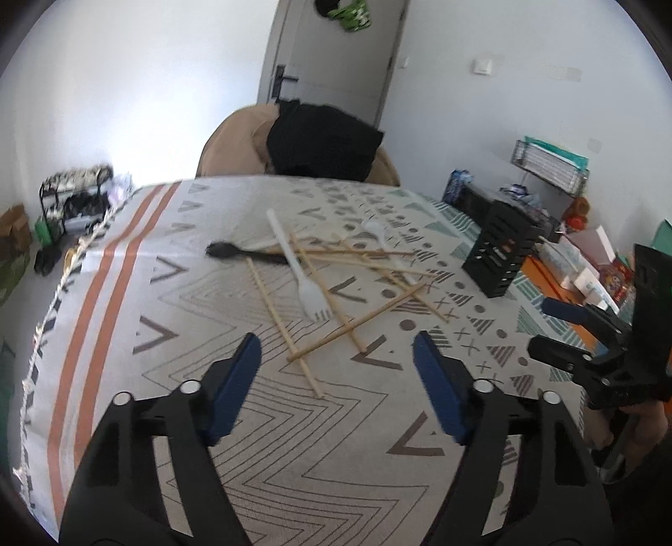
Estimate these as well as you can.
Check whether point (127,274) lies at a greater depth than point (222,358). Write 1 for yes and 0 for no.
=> 1
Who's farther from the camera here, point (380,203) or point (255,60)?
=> Point (255,60).
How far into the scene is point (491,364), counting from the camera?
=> 22.3 centimetres.
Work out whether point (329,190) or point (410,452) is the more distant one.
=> Point (329,190).
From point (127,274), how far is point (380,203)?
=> 45.6 centimetres.
